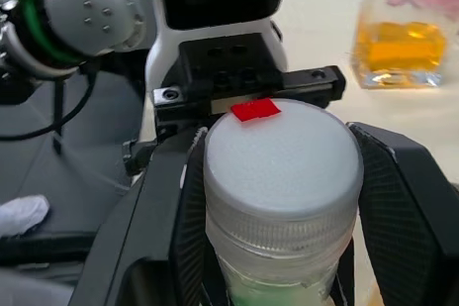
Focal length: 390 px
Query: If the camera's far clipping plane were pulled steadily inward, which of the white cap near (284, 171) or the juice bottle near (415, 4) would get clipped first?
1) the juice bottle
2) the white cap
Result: 1)
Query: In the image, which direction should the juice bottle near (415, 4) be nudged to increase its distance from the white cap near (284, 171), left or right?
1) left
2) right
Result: 2)
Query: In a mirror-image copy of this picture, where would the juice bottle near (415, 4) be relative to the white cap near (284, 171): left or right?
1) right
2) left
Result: 2)
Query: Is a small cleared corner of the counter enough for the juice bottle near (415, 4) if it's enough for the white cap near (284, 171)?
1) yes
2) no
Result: 2)
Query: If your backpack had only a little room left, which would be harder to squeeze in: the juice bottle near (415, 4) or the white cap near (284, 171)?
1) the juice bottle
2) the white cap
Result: 1)
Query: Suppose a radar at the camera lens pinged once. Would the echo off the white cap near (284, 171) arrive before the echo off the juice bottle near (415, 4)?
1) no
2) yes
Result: 2)
